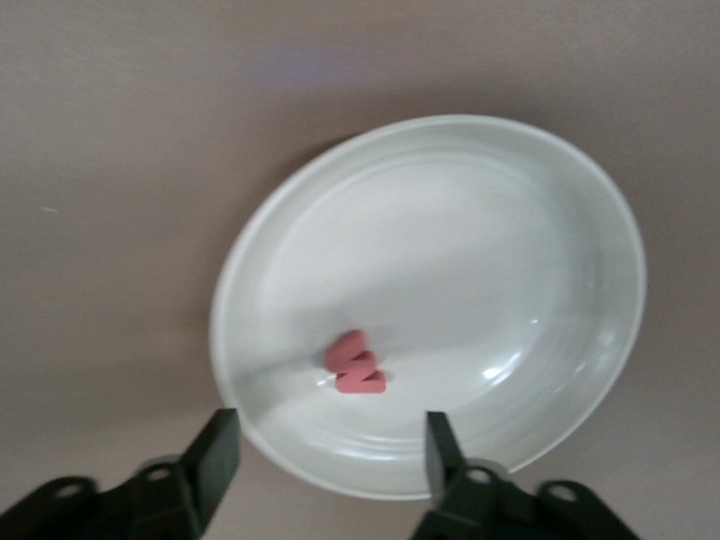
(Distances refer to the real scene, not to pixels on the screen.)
Please compute the straight-line distance between the spot at (x=547, y=227) and the spot at (x=602, y=453).
17.4 centimetres
the depth at the spot at (x=475, y=66)?
17.9 centimetres
The spot at (x=547, y=227) nearer to the lens than the spot at (x=602, y=453)?
Yes
From where the camera sits, does the spot at (x=681, y=251) lie nearer than the spot at (x=453, y=138)?
No
Give me the range from the camera to the spot at (x=323, y=358).
21.9 centimetres
What's the 3D distance the spot at (x=681, y=251) to the spot at (x=297, y=20)?
22.0 centimetres
